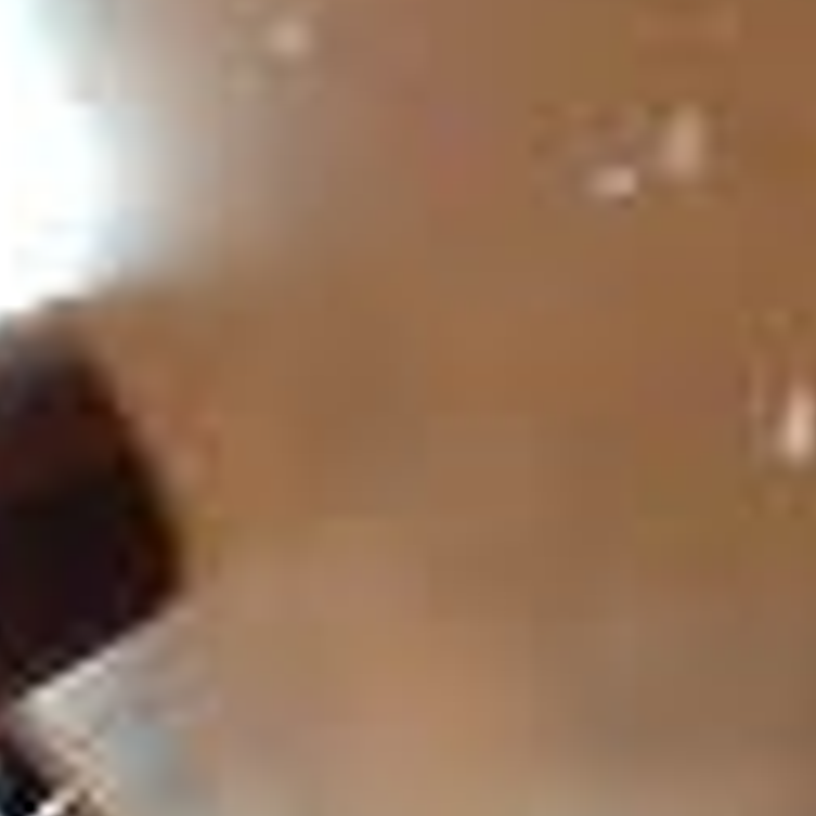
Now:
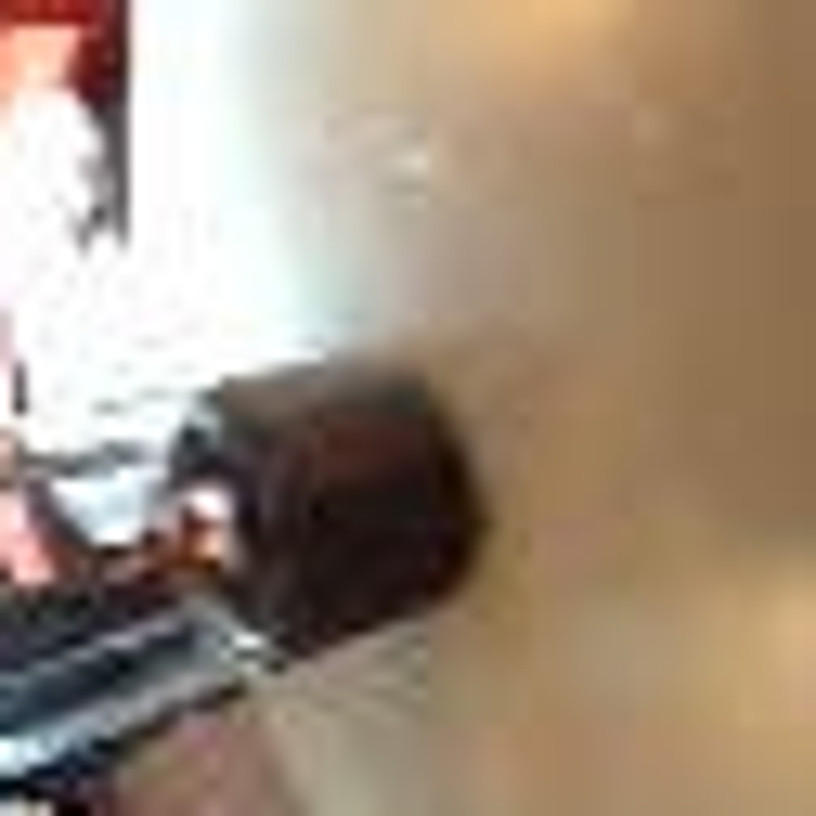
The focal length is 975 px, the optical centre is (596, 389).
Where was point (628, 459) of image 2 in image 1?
[335, 482]
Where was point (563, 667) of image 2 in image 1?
[304, 698]
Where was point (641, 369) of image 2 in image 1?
[335, 370]
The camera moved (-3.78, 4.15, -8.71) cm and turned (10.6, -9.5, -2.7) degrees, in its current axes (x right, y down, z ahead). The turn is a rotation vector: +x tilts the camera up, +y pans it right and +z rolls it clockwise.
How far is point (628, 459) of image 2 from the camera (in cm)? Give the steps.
In image 1: (335, 482)
Lens distortion: small
Corrected for the turn = (335, 482) rotated by (-10.6, 9.5, 2.7) degrees = (489, 655)
Shift in y = 655 - 459 = 196 px
Pixels from centre = 655 - 389 = 266 px
Depth = (focal length * move down - pixels from centre * move ahead) / shift = (975 * 4.15 - 266 * (-8.71)) / 196 = (4046.25 - (-2316.86)) / 196 = 6363.11 / 196 = 32.5 cm
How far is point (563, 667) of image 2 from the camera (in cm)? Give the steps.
In image 1: (304, 698)
Lens distortion: too large to triangulate
Depth by eye ~ 37.4 cm
